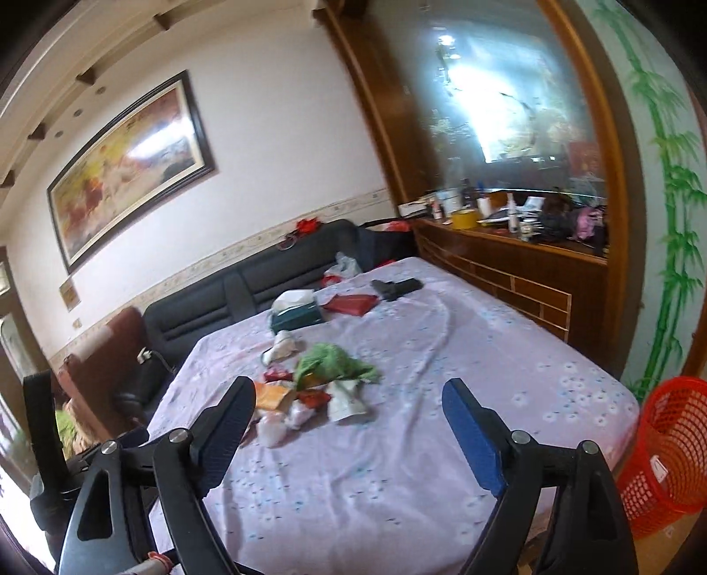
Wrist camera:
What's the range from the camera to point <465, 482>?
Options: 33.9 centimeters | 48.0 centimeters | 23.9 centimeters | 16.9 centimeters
23.9 centimeters
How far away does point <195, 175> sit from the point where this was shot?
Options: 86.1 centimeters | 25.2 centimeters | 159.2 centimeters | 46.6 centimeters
159.2 centimeters
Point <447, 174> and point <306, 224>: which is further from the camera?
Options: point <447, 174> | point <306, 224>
point <306, 224>
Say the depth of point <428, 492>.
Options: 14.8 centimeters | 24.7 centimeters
24.7 centimeters
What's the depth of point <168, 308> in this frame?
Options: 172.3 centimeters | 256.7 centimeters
172.3 centimeters
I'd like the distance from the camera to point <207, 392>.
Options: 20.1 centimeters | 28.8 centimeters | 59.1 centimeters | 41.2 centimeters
59.1 centimeters
